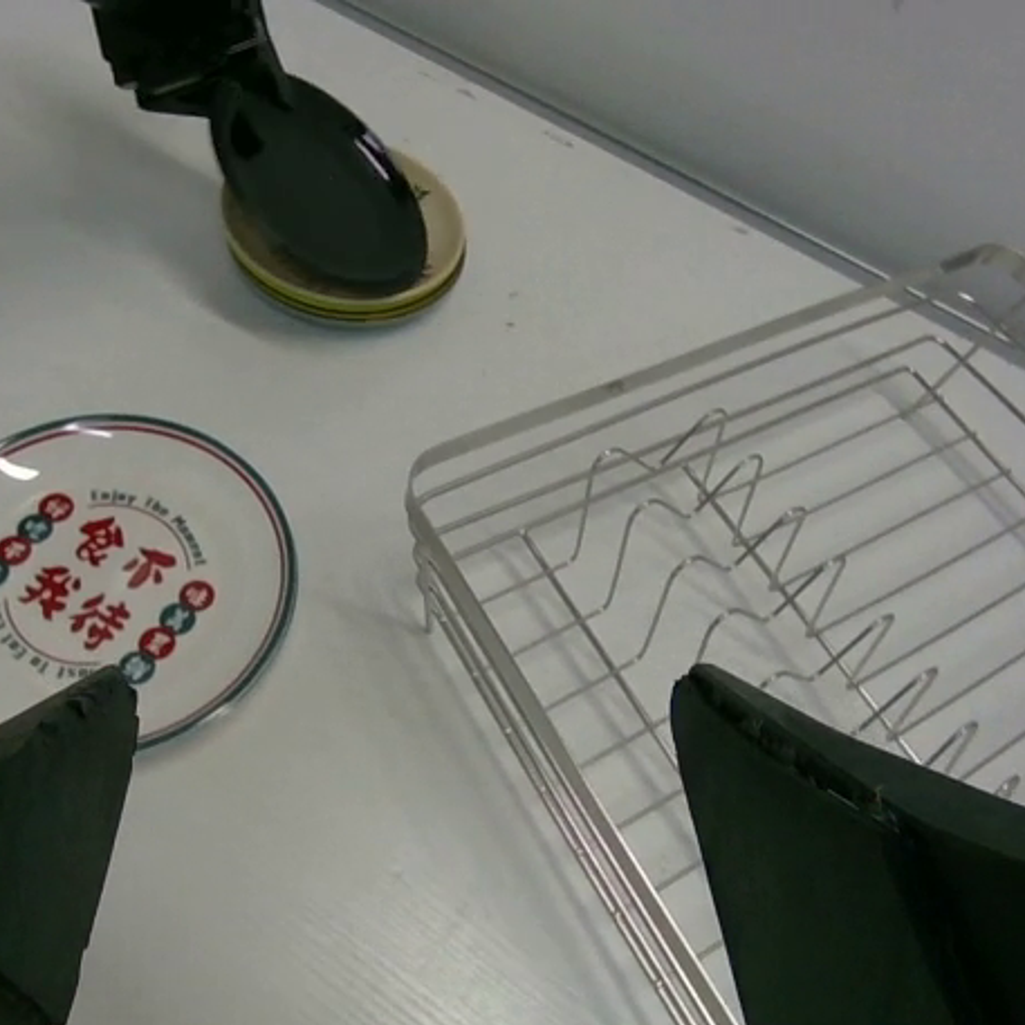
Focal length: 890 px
Prompt: Is the pixel column number of the black plate at pixel x=308, y=169 higher than that of the image's centre column?
Response: no

Prompt: If each half of the frame held a separate inventory, which half's inventory, right or left, would contain the dish rack at pixel x=846, y=505?
Response: right

